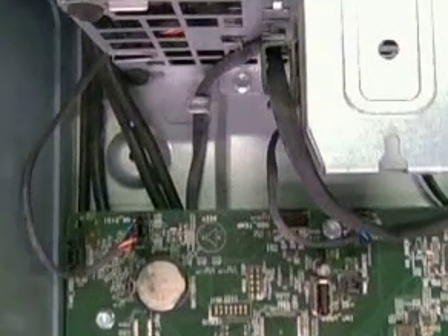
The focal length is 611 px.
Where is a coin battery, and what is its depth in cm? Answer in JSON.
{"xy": [163, 282], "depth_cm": 24.7}
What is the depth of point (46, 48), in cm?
24.0
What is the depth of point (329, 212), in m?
0.202
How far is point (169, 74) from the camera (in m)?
0.275
